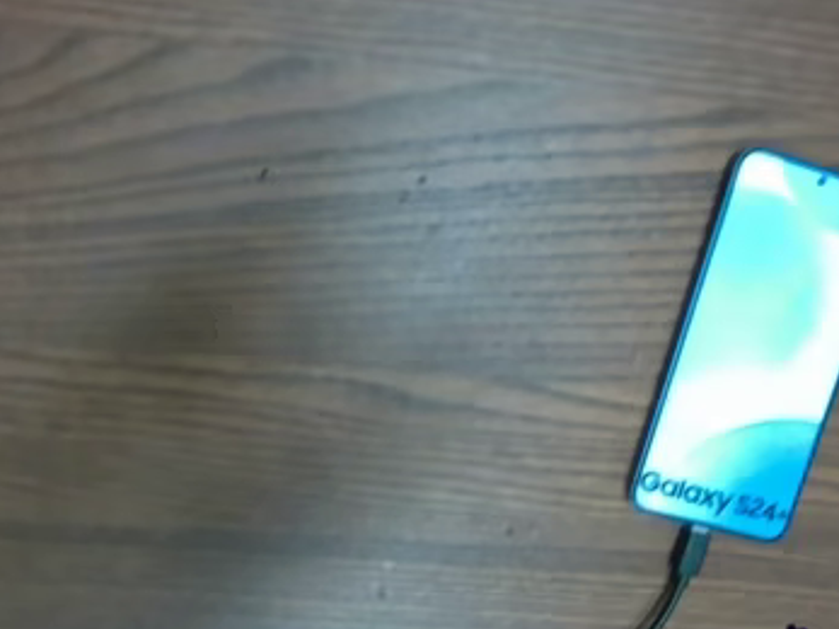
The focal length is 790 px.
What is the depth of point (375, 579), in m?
0.341
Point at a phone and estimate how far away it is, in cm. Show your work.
Position in the image: (801, 218)
Edge pixels: (704, 523), (821, 169)
Size in the image = √((821 - 704)² + (523 - 169)²) = 373 px
Real size ≈ 15.5 cm
Distance from the camera = focal length × real size / size in the image = 790 × 15.5 / 373 = 32.8 cm
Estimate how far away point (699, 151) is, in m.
0.323
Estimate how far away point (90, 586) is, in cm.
32.9
